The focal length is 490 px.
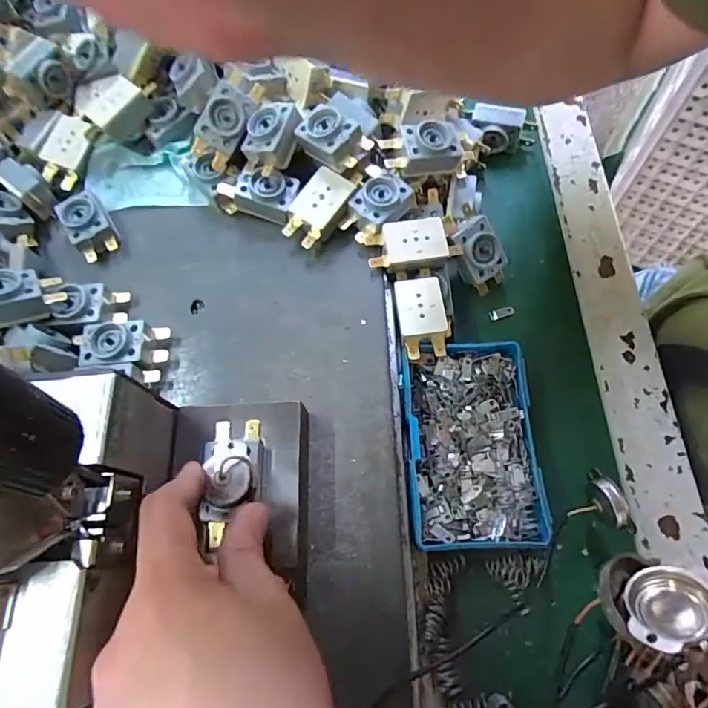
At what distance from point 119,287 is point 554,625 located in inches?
12.90

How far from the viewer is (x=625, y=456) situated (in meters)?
0.283

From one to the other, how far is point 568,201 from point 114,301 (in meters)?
0.320

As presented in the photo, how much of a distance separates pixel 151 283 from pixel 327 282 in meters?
0.118

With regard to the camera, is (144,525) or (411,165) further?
(411,165)

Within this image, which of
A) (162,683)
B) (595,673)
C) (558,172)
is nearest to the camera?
(162,683)

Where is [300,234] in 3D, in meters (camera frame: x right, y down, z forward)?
(-0.035, -0.078, 0.316)

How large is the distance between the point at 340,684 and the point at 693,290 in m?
0.342

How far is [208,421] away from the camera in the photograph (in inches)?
10.06

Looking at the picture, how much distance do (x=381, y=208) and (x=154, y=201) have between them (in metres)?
0.164

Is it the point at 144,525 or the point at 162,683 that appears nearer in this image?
the point at 162,683

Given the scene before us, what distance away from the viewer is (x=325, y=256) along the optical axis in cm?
31.4

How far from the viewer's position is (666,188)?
0.907 m

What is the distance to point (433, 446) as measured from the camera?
28.6 cm

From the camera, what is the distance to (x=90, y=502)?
0.197 meters

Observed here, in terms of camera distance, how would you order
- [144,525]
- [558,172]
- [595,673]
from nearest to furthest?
1. [144,525]
2. [595,673]
3. [558,172]

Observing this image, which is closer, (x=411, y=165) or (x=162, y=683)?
(x=162, y=683)

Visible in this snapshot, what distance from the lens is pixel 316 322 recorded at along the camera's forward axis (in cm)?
29.9

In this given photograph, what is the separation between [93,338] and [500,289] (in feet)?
0.852

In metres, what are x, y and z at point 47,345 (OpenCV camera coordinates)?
(-0.174, -0.005, 0.276)

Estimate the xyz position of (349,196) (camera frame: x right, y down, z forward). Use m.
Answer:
(-0.003, -0.098, 0.302)

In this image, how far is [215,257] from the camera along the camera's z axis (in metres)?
0.325

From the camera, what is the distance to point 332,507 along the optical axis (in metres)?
0.259
